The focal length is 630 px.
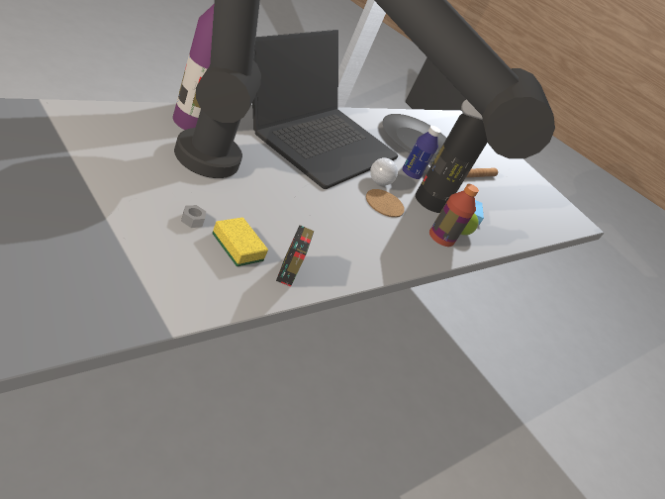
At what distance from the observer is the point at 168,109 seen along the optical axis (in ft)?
4.714

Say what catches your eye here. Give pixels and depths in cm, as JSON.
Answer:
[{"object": "coaster", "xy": [385, 203], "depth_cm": 148.1}, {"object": "box", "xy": [295, 255], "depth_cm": 110.7}, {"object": "bottle", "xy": [452, 162], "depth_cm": 146.1}]

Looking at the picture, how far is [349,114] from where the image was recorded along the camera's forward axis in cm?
177.2

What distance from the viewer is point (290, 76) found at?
60.76 inches

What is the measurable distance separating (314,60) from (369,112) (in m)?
0.286

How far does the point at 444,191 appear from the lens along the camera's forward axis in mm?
1507

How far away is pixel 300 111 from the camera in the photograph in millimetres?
1607

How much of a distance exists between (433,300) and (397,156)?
902mm

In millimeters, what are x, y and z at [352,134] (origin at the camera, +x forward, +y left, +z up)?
(1660, -54, 304)

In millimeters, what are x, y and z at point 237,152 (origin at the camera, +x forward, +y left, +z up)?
(1346, 198, 203)

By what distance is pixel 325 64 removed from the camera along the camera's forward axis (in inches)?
64.79

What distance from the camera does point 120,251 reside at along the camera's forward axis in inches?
41.78

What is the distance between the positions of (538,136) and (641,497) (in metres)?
1.665

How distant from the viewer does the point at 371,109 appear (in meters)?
1.853

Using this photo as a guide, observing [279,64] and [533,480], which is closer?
[279,64]

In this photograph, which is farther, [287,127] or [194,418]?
[194,418]

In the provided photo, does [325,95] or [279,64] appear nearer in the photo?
[279,64]

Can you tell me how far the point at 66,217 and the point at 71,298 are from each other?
181mm
